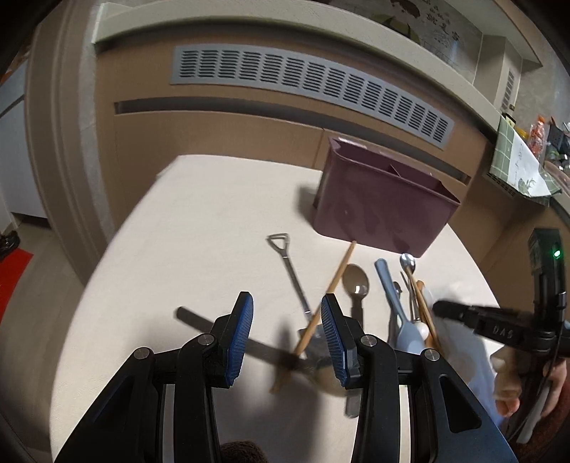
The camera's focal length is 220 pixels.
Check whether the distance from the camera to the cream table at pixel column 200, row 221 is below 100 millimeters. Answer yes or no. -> No.
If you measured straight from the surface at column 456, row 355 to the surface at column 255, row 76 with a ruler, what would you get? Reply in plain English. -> 503 millimeters or so.
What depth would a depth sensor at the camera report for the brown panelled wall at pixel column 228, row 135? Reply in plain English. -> The camera is 371 millimeters from the brown panelled wall at pixel column 228, row 135.
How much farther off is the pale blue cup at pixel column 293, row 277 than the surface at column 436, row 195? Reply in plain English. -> There isn't a pale blue cup in this view.
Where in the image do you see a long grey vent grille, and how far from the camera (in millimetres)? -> column 310, row 83, 311 millimeters
